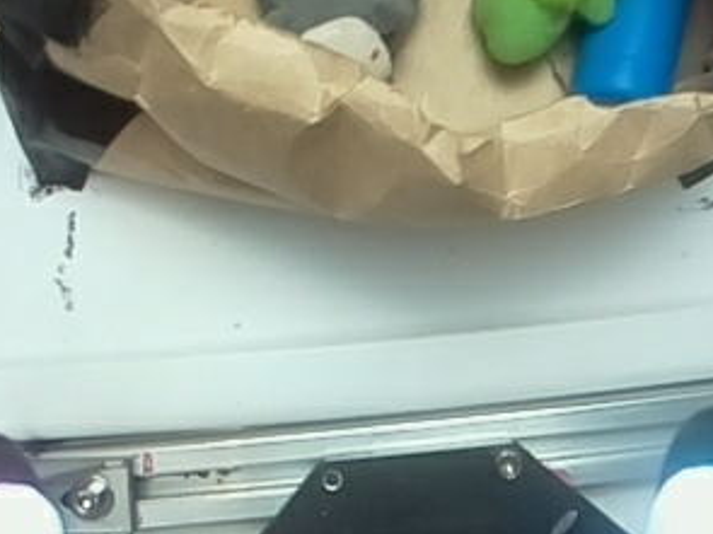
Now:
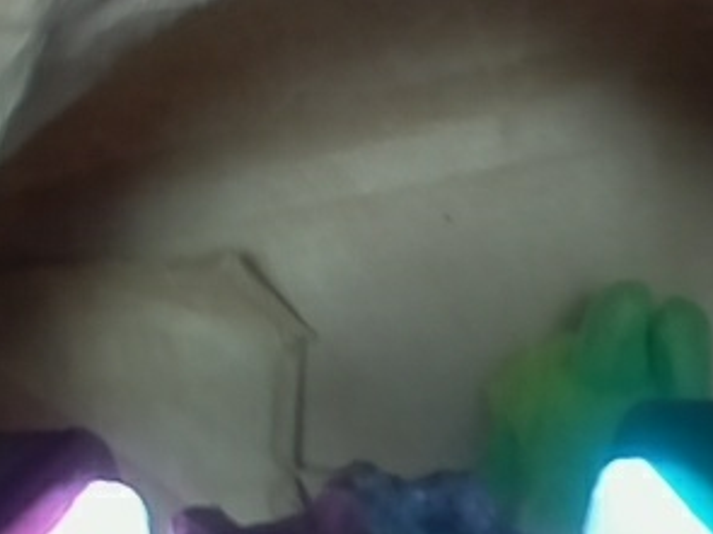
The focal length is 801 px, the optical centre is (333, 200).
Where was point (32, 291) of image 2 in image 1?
out of view
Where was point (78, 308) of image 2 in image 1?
out of view
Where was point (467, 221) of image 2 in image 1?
out of view
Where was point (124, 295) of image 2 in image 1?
out of view
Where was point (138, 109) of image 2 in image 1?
out of view
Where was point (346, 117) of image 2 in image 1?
out of view
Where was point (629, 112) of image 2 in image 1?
out of view
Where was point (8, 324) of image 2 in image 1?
out of view
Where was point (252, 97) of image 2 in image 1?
out of view
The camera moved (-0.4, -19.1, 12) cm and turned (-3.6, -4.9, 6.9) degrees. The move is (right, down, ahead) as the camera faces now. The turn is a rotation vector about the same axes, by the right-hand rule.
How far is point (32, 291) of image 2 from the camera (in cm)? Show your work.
Match in image 1: out of view, so can't triangulate
Depth by eye ≈ 18.0 cm
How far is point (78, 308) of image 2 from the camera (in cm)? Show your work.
Match in image 1: out of view, so can't triangulate
Depth by eye ≈ 18.0 cm
